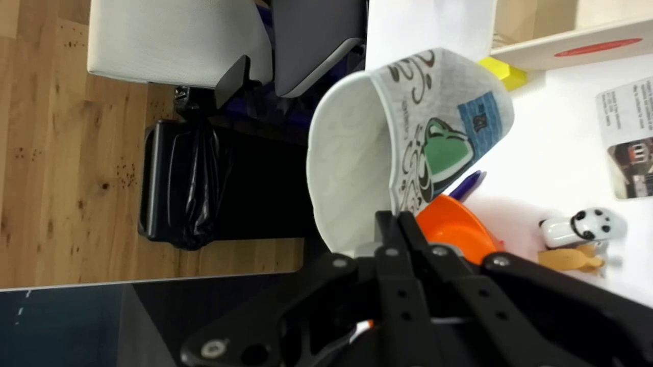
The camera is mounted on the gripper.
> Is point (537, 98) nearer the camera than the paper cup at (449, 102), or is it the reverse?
Pretty sure it's the paper cup at (449, 102).
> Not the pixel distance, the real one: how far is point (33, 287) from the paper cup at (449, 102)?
167.8 cm or so.
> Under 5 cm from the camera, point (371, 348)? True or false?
False.
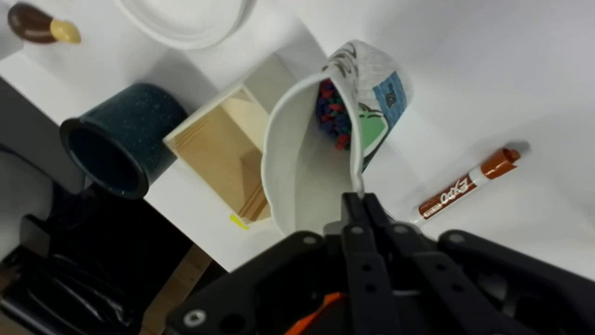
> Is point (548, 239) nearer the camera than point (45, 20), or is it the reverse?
Pretty sure it's point (548, 239).
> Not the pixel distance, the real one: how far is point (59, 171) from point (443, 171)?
113.8 cm or so.
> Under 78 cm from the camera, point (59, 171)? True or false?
False.
